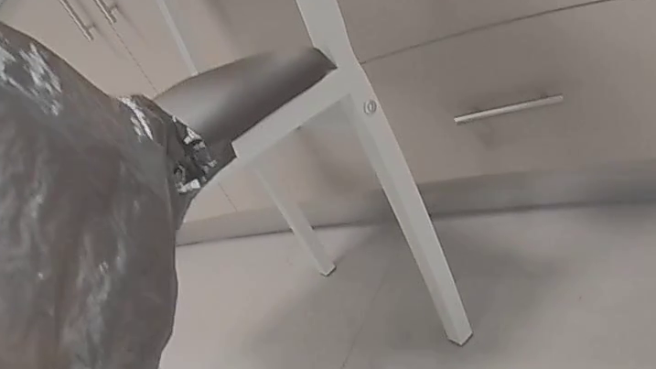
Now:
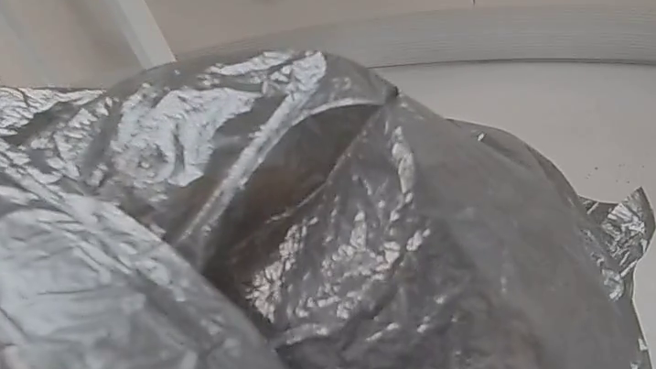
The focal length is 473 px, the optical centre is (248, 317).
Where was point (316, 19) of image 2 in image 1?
[534, 164]
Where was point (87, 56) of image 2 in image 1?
[316, 185]
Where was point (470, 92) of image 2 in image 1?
out of view
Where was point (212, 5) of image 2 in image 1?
[439, 148]
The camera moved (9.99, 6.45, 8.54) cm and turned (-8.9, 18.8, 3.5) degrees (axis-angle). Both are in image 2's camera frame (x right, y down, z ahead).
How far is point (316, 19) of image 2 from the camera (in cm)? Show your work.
Same point in image 1: (534, 164)
Lens distortion: too large to triangulate
Estimated depth ≈ 58.1 cm
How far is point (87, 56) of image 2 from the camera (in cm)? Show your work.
Same point in image 1: (316, 185)
Lens distortion: too large to triangulate
Estimated depth ≈ 72.5 cm
